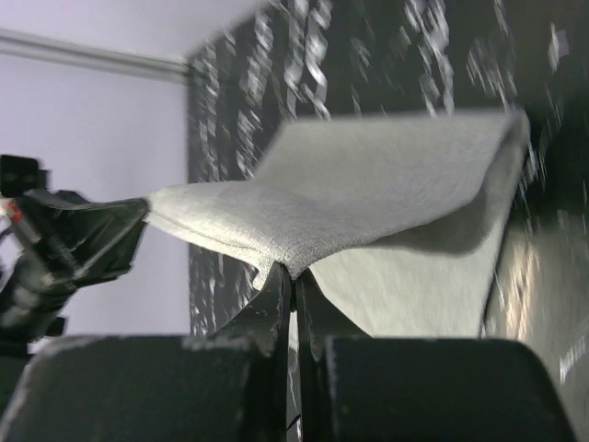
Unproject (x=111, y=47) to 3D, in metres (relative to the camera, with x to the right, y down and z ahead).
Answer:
(-0.319, -0.304, 0.611)

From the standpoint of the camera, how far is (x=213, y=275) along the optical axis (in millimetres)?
618

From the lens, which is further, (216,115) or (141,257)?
(141,257)

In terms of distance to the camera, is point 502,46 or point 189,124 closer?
point 502,46

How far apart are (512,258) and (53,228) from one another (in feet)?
1.211

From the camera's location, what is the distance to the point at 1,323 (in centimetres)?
33.5

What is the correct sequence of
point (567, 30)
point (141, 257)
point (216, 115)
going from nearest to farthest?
point (567, 30) < point (216, 115) < point (141, 257)

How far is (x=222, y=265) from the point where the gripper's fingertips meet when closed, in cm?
45.5

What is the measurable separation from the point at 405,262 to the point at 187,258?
1.713 ft

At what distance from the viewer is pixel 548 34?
0.210 m

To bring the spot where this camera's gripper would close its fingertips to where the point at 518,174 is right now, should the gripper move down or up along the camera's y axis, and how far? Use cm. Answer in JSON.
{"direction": "up", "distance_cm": 5.1}

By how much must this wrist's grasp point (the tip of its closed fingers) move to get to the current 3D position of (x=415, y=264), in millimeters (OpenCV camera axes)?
(95, 12, 137)

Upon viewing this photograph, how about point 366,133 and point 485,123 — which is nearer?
point 485,123

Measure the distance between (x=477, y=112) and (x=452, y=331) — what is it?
0.157 metres

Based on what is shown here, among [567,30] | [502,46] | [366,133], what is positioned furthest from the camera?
[366,133]

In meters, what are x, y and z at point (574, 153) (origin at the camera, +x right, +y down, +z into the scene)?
(0.158, -0.041, 0.203)

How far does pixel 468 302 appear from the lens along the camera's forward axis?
0.839 ft

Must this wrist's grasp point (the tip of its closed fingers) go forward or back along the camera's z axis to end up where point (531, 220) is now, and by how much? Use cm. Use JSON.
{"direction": "forward", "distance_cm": 7.4}

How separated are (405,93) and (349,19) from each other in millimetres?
103

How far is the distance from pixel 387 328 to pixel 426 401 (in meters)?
0.297

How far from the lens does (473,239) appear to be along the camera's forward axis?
25.0cm

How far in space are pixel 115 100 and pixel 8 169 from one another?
352mm

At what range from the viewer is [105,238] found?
31.5cm

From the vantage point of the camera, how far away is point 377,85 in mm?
311

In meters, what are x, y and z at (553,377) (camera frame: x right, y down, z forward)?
(0.157, 0.093, 0.218)

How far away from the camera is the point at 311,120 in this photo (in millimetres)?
385

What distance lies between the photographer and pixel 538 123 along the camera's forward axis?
216 millimetres
